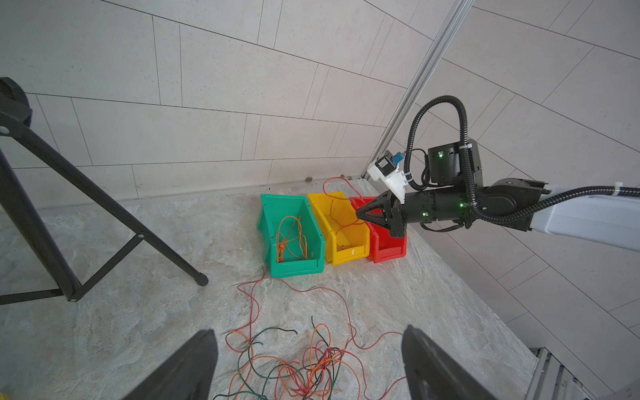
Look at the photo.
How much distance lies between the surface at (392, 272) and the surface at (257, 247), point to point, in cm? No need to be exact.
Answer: 36 centimetres.
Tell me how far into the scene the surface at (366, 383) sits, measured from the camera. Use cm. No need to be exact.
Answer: 39 centimetres.
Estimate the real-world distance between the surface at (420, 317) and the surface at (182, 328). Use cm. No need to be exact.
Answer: 50 centimetres.
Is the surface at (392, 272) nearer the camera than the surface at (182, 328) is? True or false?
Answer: False.
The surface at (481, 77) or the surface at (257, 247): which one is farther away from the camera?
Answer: The surface at (481, 77).
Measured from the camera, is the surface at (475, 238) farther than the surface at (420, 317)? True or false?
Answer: True.
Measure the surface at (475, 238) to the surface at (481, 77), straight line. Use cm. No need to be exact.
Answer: 43 centimetres.
